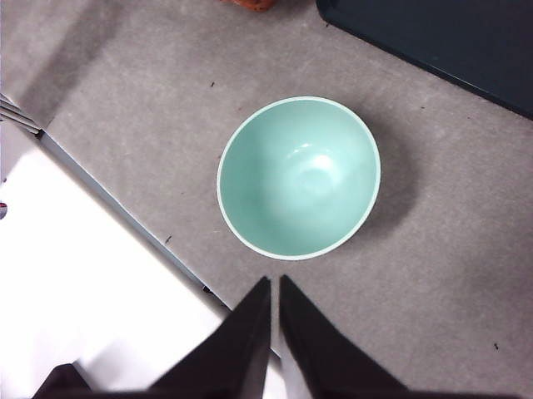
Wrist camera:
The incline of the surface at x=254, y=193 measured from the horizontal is 53 degrees.
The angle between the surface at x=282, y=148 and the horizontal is 55 degrees.
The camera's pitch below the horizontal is 66 degrees.
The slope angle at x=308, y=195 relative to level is 3 degrees.
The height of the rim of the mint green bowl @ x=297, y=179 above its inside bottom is 1.8 inches.
